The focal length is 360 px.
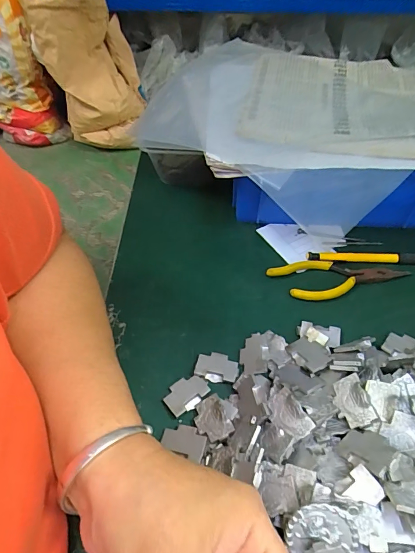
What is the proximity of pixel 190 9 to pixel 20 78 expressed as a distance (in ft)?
3.310

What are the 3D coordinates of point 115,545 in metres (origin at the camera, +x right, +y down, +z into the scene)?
(-0.038, 0.111, 0.149)

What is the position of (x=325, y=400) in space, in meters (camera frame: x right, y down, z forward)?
(0.086, 0.090, 0.262)

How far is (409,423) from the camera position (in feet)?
0.759

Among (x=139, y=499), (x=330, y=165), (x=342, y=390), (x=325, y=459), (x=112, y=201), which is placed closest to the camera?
(x=139, y=499)

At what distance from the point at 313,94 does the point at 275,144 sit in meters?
0.091

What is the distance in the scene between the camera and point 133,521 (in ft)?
0.493

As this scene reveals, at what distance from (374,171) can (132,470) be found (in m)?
0.309

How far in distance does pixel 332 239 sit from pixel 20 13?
8.066ft

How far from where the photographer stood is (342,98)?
0.384m

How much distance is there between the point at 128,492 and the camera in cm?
15.8

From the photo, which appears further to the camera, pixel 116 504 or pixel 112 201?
pixel 112 201

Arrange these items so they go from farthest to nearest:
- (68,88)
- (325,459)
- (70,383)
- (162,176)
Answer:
(68,88), (162,176), (325,459), (70,383)

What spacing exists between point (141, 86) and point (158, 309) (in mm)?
1884

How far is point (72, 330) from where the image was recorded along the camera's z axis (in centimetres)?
22.4

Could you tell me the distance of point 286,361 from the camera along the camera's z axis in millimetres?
302

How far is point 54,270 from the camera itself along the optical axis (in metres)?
0.252

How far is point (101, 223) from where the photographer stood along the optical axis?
1517mm

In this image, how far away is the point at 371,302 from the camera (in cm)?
34.4

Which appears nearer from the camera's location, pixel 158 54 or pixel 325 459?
pixel 325 459

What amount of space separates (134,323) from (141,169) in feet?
0.700

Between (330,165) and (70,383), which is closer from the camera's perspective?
(70,383)

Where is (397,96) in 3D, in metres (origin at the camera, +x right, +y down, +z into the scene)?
(0.206, -0.196, 0.392)
